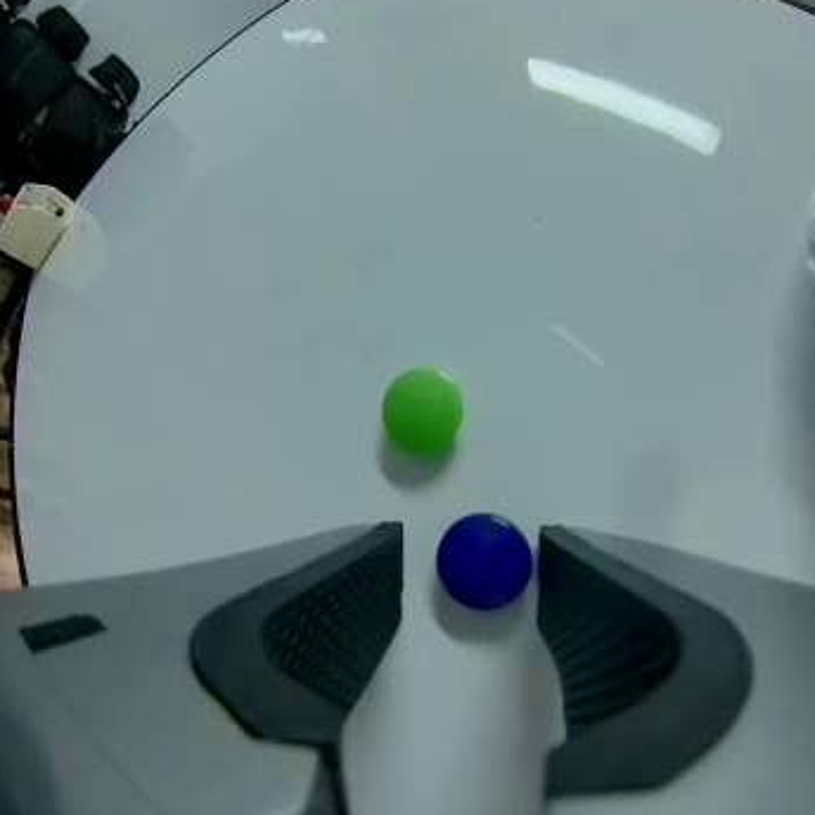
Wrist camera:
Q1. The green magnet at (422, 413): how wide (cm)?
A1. 2.8 cm.

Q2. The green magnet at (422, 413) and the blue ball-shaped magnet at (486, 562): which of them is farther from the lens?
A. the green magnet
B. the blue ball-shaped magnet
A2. A. the green magnet

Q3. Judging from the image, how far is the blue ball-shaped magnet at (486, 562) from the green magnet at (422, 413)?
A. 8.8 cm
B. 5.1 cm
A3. B. 5.1 cm

